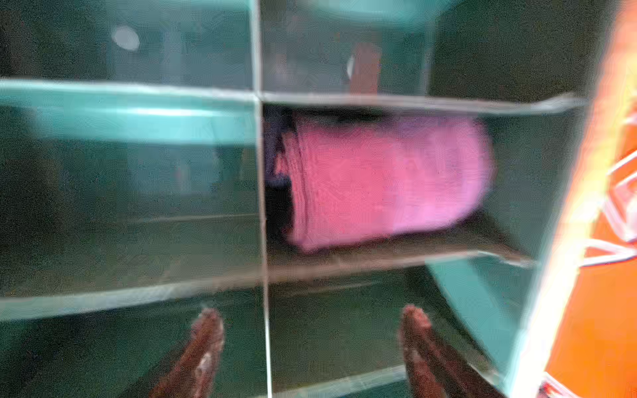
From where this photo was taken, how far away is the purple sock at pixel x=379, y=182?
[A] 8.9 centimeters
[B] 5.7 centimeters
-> A
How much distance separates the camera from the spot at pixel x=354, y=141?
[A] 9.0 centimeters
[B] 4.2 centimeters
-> A
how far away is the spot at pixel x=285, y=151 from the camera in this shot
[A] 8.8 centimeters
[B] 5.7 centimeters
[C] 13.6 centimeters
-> A
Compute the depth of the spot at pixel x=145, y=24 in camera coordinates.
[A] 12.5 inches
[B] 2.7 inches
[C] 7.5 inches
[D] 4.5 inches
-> D
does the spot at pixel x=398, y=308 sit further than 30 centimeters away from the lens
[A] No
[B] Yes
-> A
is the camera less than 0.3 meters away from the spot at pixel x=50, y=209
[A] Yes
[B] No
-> A
